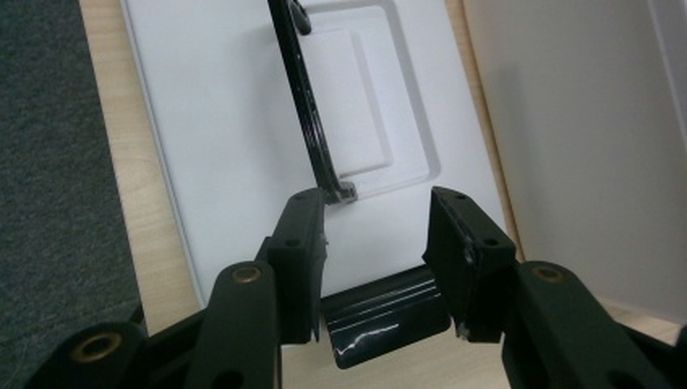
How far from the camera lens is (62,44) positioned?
785 mm

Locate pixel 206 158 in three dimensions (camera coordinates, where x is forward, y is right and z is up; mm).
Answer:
(185, -72, 19)

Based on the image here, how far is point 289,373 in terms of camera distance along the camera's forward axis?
19.4 centimetres

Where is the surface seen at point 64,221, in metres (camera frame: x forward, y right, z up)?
(0.759, -0.606, -0.060)

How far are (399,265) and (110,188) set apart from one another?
2.632 feet

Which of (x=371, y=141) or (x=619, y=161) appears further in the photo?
(x=371, y=141)

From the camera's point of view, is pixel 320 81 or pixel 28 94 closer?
pixel 320 81

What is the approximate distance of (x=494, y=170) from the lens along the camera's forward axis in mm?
229

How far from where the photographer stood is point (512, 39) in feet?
0.650

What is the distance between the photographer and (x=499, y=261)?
7.4 cm

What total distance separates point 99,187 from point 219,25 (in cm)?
75.6

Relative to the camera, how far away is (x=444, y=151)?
0.206 meters

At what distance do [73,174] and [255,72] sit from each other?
2.599 ft

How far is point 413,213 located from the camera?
0.203 meters

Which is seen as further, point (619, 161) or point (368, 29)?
point (368, 29)

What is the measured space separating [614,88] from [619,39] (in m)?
0.019

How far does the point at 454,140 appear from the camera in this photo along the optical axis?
0.684 feet

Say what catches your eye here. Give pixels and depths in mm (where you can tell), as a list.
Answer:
- glossy black latch clip [386,316]: 170 mm
- black carrying handle [303,122]
